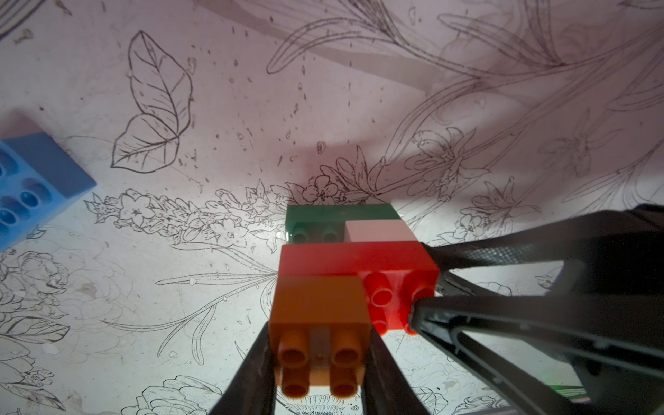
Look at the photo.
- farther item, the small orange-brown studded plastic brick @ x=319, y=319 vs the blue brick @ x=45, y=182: the blue brick
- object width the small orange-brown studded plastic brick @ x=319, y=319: 1.2 inches
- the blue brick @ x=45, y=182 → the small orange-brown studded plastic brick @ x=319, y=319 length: 5.5 inches
